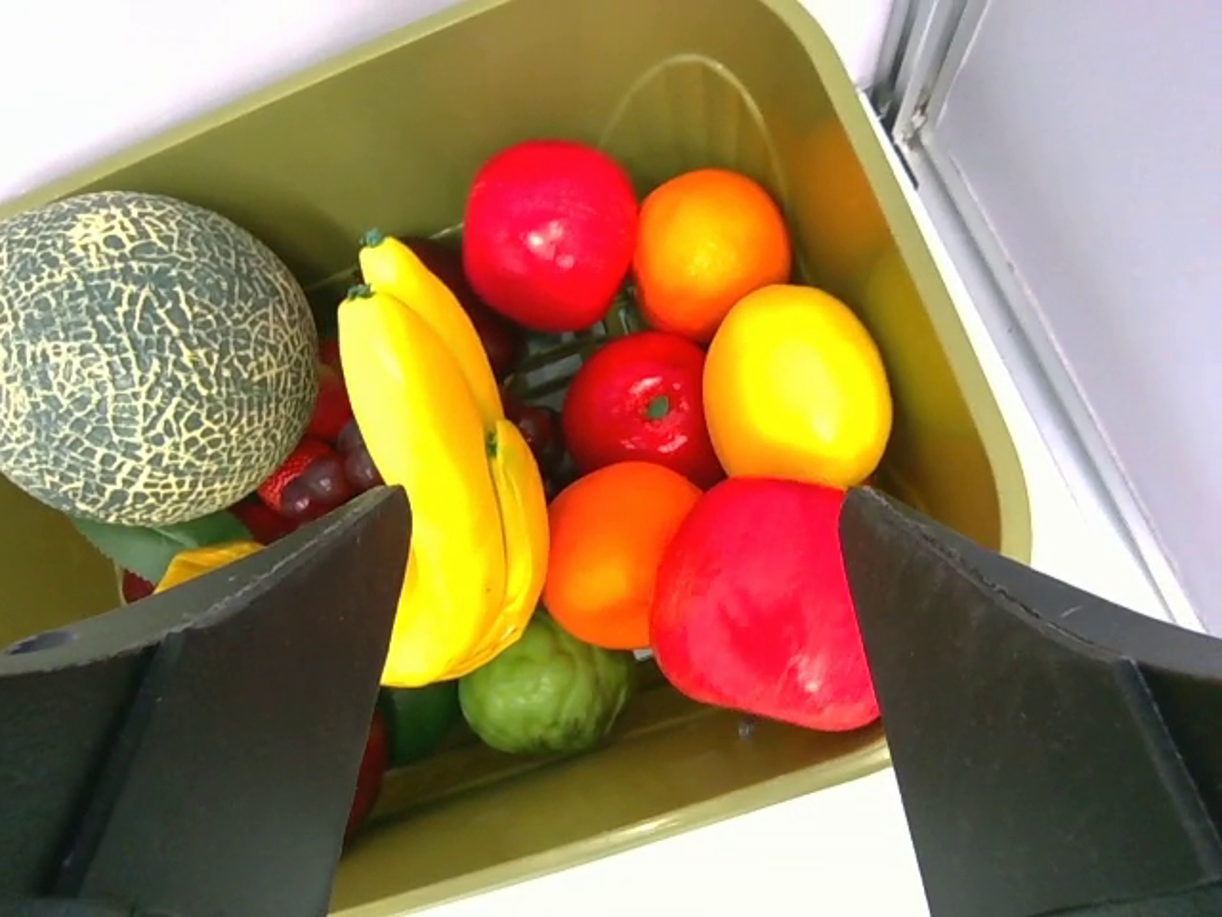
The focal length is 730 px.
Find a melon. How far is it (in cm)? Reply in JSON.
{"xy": [96, 415], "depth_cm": 22.7}
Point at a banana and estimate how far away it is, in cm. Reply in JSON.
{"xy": [417, 409], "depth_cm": 18.6}
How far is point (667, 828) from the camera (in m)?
0.22
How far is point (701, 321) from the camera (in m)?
0.30
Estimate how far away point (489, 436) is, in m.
0.21
